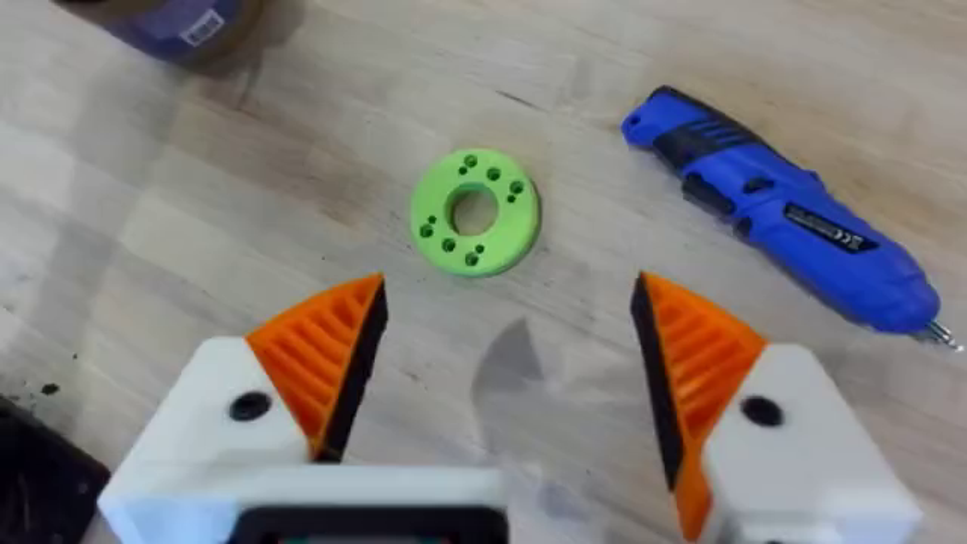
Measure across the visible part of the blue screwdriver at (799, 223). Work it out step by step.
Real size ≈ 4.8 cm
Opposite edges: (772, 259), (826, 190)
Apparent size = √((826 − 772)² + (259 − 190)²) = 88 px
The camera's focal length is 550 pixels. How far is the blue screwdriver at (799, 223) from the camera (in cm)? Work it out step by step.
Distance from the camera = focal length × real size ÷ apparent size = 550 × 4.8 ÷ 88 = 30.0 cm
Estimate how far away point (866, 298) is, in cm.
30.2
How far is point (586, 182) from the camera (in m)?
0.384
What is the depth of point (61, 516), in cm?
41.2
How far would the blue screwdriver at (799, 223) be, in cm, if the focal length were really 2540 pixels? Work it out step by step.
Distance from the camera = focal length × real size ÷ apparent size = 2540 × 4.8 ÷ 88 = 138.5 cm
